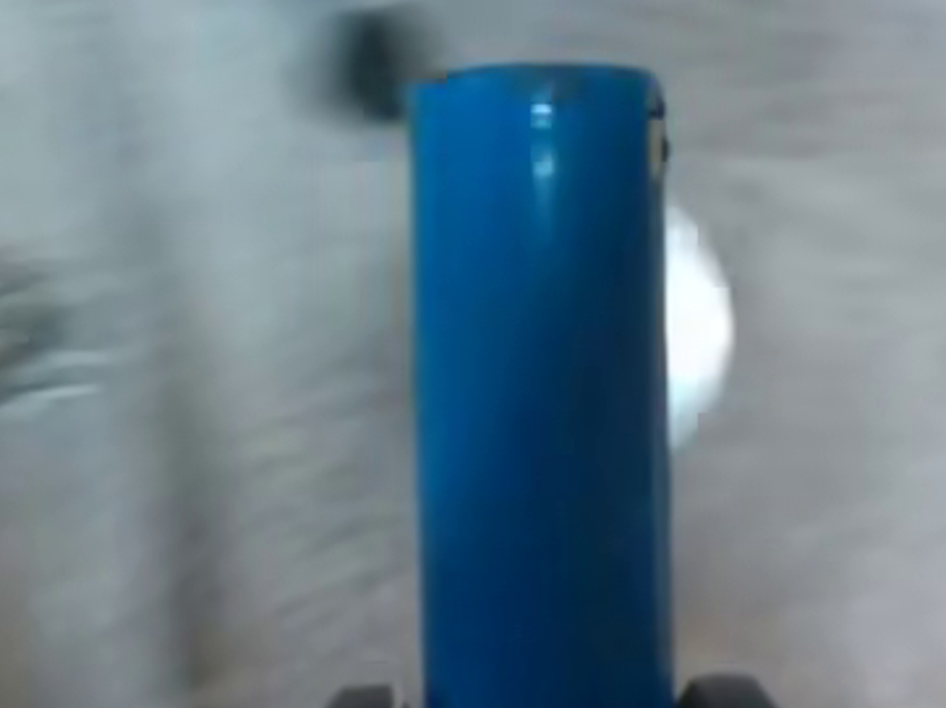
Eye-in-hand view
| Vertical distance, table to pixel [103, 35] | 0 cm. |
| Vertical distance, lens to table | 24 cm. |
